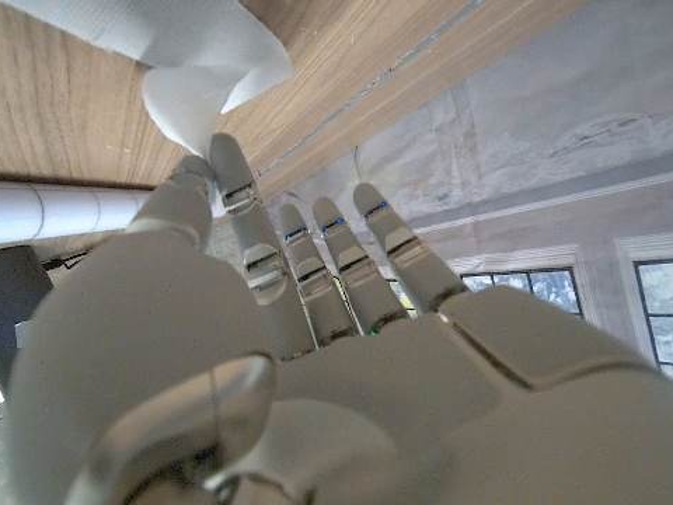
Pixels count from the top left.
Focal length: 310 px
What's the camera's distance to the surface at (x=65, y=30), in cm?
10.6 centimetres or so.

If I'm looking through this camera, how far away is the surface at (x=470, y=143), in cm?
54.6 centimetres, roughly.

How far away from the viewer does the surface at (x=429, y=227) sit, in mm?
Somewhere near 640 millimetres.

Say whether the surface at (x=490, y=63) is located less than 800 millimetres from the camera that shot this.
Yep

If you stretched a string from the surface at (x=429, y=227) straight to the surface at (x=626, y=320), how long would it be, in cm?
Just about 29.8 centimetres.

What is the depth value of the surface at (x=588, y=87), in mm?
About 436 millimetres from the camera.

